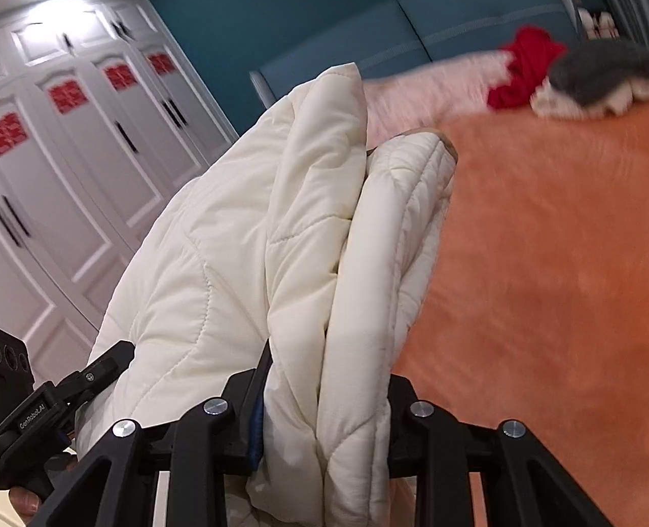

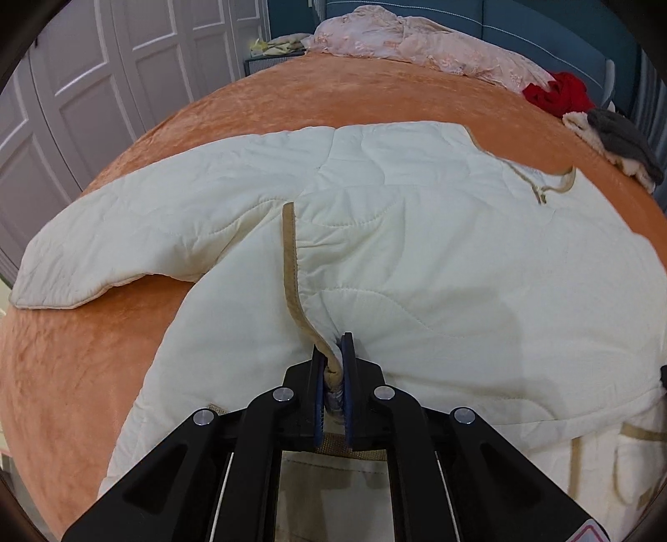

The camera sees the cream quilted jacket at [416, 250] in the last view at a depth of 129 mm.
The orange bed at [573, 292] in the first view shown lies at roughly 308 mm from the camera.
